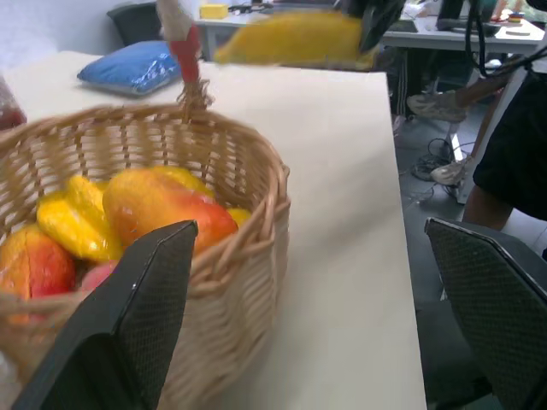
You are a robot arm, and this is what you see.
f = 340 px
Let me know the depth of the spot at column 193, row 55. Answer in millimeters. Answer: 223
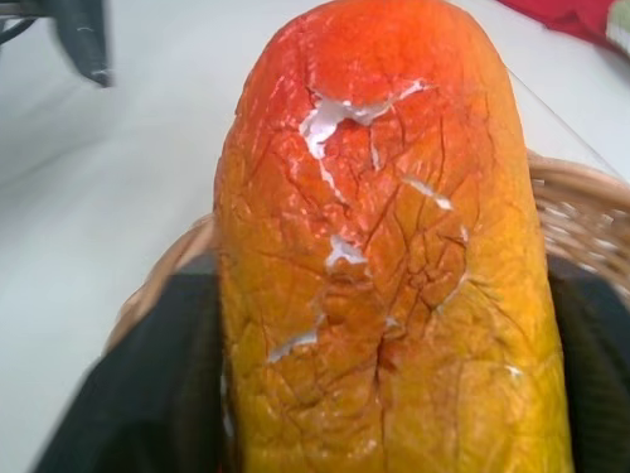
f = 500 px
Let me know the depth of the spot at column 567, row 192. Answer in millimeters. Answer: 183
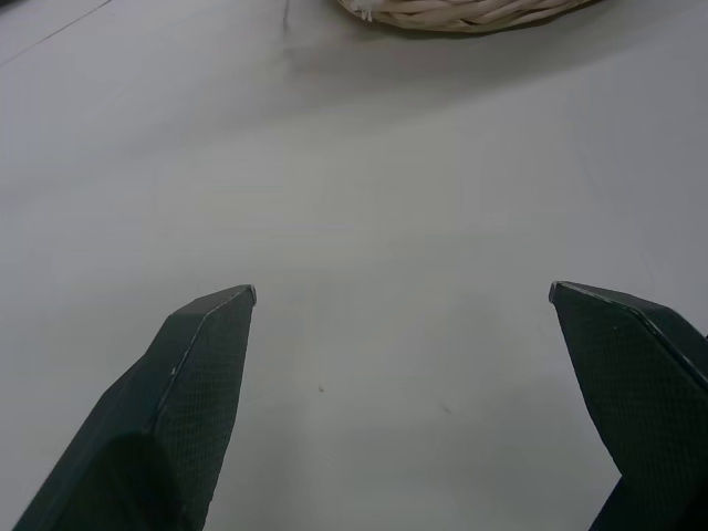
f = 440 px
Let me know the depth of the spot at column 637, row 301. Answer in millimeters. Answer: 78
